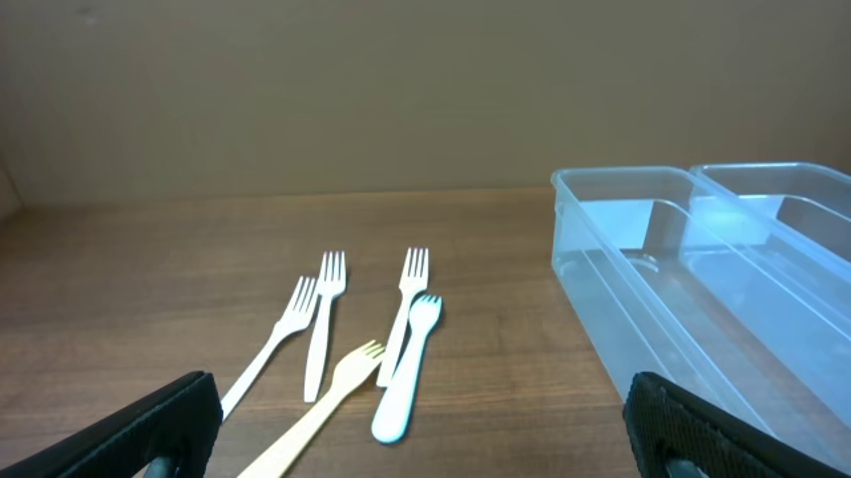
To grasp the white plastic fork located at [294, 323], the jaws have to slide left.
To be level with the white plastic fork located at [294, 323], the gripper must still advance 9.3 inches.
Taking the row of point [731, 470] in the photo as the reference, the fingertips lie above it.
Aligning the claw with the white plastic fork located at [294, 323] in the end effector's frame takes 4.6 inches left and 6.2 inches down.
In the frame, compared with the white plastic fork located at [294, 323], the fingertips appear lower.
